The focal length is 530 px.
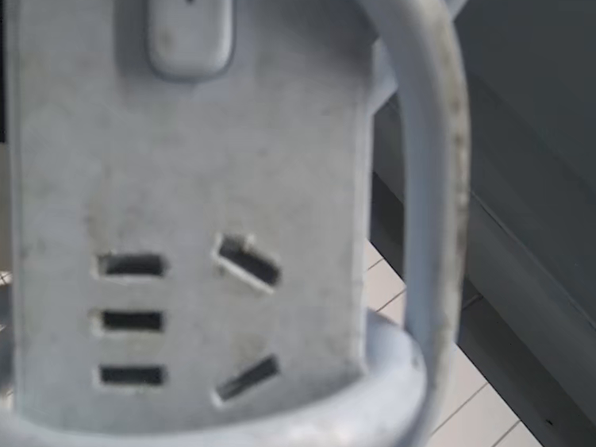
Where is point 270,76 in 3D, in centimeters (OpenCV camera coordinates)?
(-0.4, -1.7, 7.2)

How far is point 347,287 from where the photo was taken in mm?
73

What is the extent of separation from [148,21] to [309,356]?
0.045 metres

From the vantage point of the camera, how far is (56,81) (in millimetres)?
65

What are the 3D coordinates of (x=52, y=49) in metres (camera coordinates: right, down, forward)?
(-0.031, -0.021, 0.065)

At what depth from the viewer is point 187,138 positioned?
0.228ft

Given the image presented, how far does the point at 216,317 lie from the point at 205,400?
10 mm

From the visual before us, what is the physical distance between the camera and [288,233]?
72mm

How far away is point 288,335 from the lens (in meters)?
0.072

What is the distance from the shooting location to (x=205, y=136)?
0.230 feet

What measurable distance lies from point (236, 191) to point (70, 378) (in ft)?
0.104

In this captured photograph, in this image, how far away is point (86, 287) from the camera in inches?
2.58

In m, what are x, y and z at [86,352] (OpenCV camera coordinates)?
(-0.028, 0.016, 0.065)

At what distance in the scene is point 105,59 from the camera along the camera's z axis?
6.7 cm

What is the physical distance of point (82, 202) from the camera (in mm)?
66
